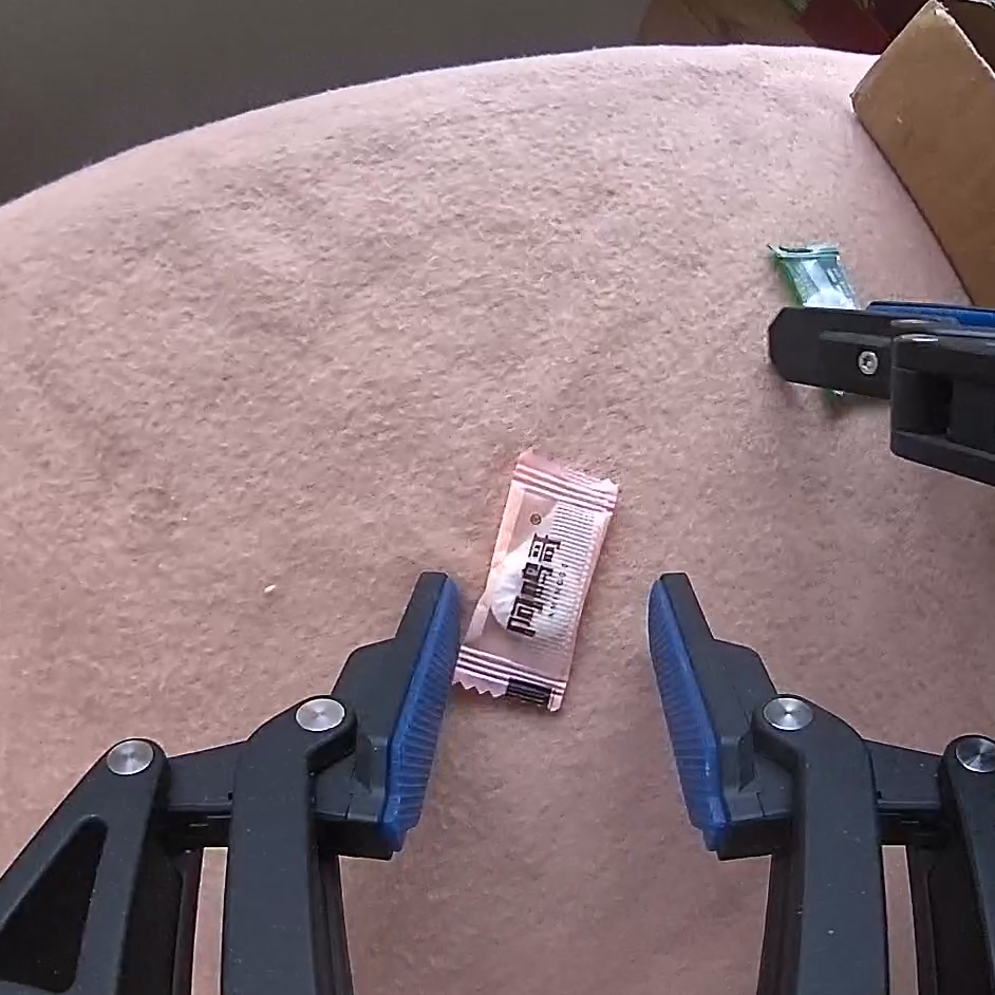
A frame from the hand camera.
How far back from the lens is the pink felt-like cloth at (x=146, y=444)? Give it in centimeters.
The camera is 11.8 cm from the pink felt-like cloth at (x=146, y=444).

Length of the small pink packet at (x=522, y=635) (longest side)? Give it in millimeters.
I'd say 50 mm.

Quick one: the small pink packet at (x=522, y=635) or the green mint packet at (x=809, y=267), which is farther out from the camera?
Probably the green mint packet.

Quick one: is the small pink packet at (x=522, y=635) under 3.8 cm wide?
Yes.

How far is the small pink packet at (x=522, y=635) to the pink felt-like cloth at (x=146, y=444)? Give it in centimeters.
Looks like 8.9 cm.

